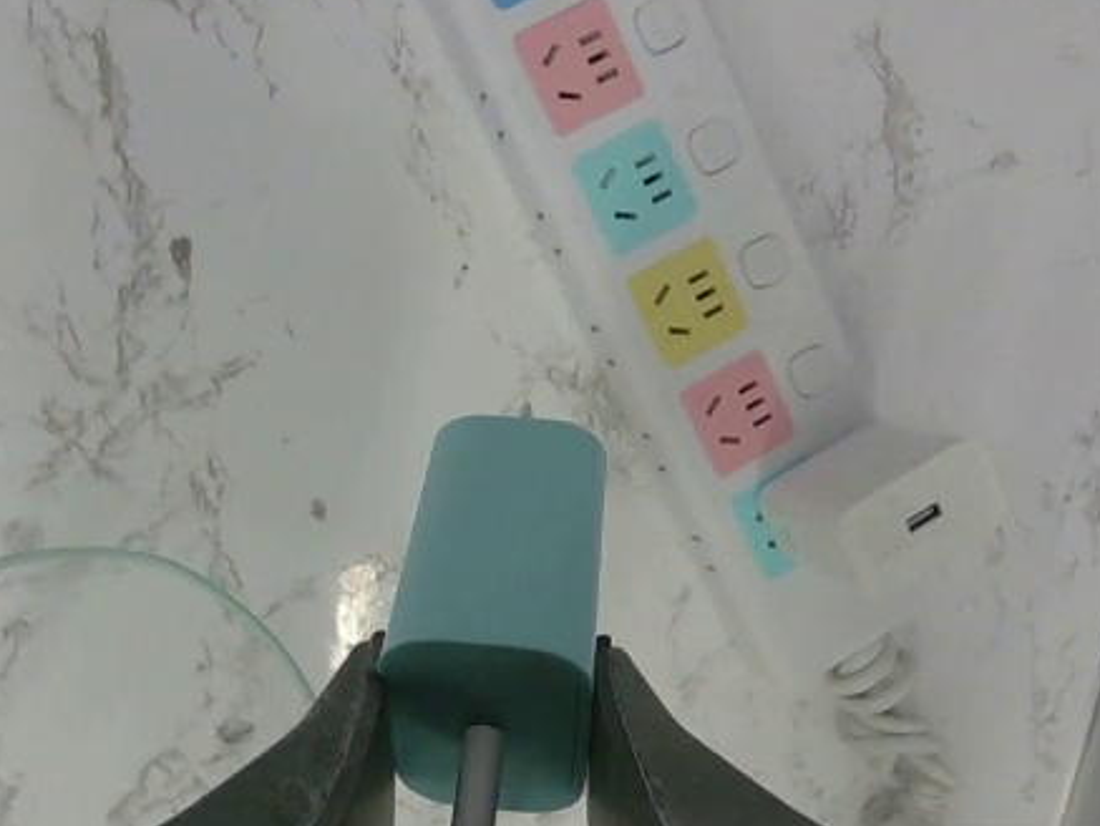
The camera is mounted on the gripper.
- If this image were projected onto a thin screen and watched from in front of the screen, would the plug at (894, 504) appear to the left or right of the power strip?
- right
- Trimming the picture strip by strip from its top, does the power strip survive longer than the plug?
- no
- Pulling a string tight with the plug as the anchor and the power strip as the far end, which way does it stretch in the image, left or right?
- left
